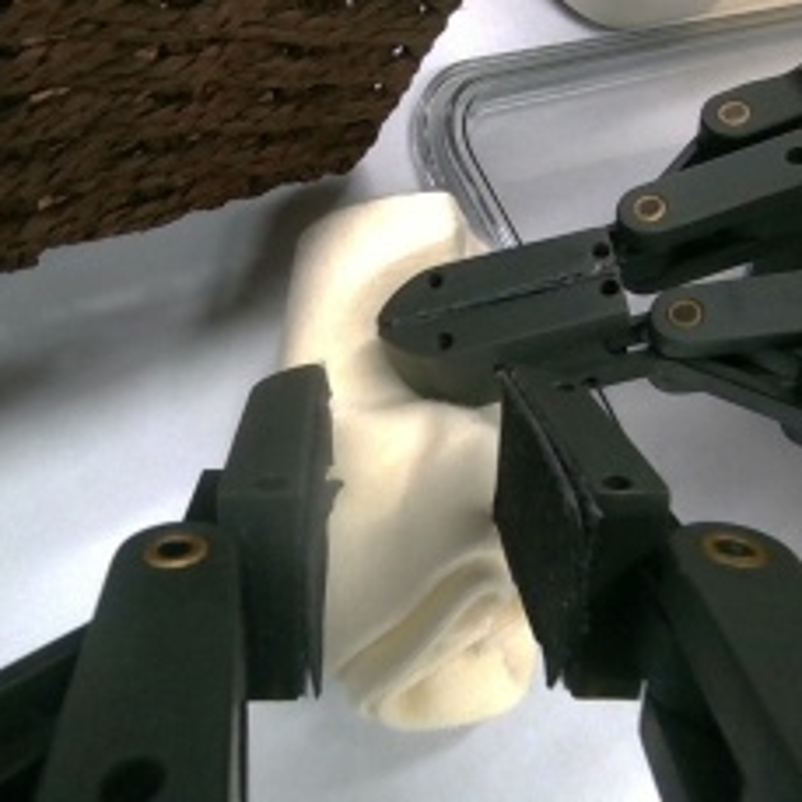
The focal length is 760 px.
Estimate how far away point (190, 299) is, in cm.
15.9
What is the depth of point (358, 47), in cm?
13.8
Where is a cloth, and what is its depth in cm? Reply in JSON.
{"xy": [429, 642], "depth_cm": 10.3}
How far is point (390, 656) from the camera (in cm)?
10.6
